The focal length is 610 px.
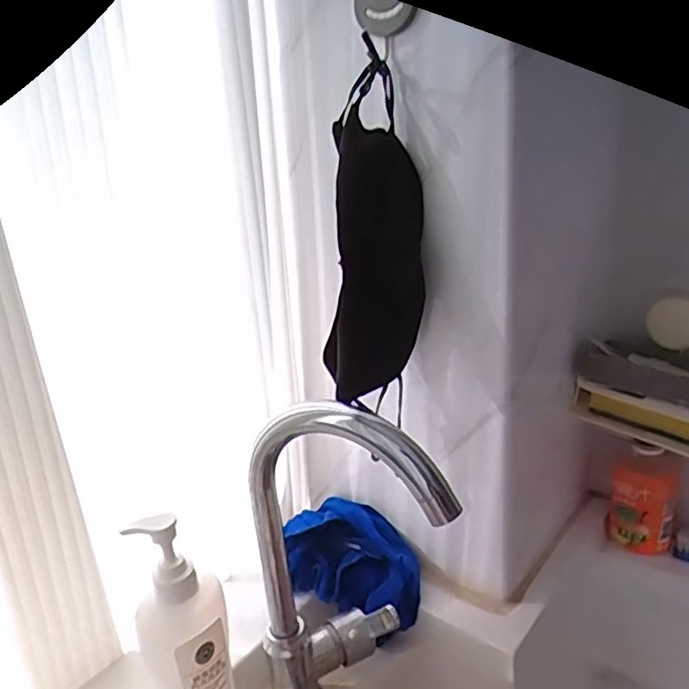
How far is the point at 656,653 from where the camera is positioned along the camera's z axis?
2.190ft

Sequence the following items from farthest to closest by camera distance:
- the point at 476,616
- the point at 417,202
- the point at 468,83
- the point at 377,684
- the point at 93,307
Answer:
the point at 377,684, the point at 93,307, the point at 476,616, the point at 417,202, the point at 468,83

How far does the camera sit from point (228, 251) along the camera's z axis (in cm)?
61.8

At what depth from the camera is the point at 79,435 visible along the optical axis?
0.714 metres

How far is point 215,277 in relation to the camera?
63.7 cm

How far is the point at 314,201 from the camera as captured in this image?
623 millimetres

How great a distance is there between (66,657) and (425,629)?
1.109ft

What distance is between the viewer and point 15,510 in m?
0.470

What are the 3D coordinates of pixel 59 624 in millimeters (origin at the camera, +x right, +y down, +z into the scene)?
(-245, 241, 528)

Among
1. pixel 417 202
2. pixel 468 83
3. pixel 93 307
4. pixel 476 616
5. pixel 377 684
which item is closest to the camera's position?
pixel 468 83

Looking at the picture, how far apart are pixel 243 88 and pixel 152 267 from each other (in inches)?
8.61

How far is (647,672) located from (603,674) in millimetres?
51

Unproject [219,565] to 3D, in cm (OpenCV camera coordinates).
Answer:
(-14.0, 24.8, 68.8)

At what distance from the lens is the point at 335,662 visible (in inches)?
22.08

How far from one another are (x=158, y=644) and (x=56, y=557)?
127mm

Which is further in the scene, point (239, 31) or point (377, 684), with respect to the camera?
point (377, 684)

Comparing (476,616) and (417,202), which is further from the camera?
(476,616)

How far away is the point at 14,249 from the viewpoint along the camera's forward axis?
0.674m

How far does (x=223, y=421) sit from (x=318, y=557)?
0.596 feet

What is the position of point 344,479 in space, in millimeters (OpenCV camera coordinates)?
(0, 160, 728)

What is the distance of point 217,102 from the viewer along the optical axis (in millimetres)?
557

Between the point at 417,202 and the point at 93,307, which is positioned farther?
the point at 93,307

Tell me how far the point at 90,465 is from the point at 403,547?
0.372m
